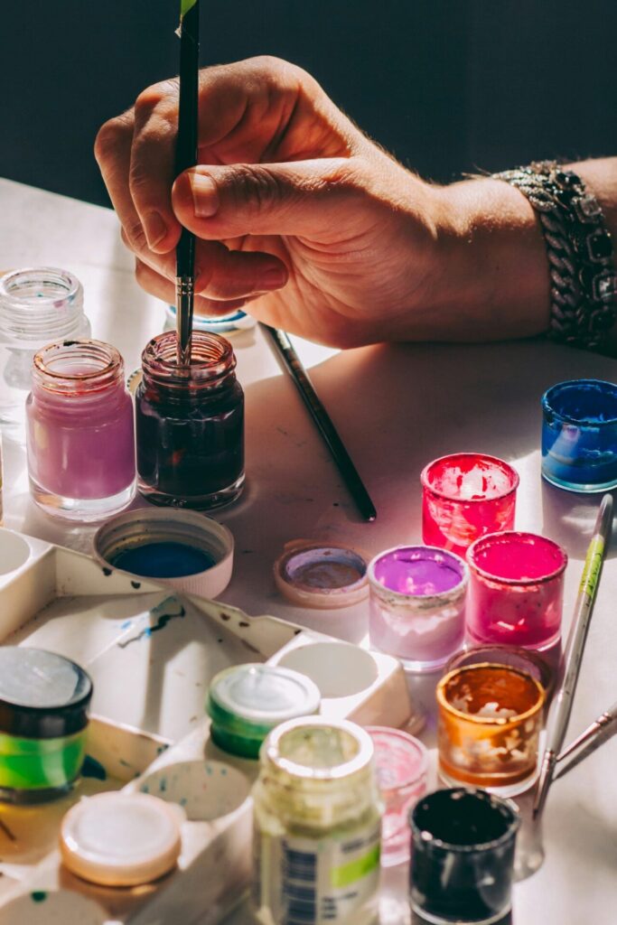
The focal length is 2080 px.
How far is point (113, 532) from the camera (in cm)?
69.1
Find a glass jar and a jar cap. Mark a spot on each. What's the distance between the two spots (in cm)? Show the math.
Glass jar: at (79, 431), depth: about 70.8 cm
Jar cap: at (169, 548), depth: about 69.5 cm
Offset in the image plane: about 5.0 cm
Depth offset = 70.8 - 69.5 = 1.3 cm
Distance = sqrt(offset in the image plane^2 + depth offset^2) = sqrt(5.0^2 + 1.3^2) = 5.2 cm
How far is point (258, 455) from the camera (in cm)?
76.9
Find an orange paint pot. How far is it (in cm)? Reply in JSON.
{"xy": [490, 727], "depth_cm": 59.5}
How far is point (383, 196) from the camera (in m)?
0.806
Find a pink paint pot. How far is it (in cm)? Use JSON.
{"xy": [397, 787], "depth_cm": 58.2}
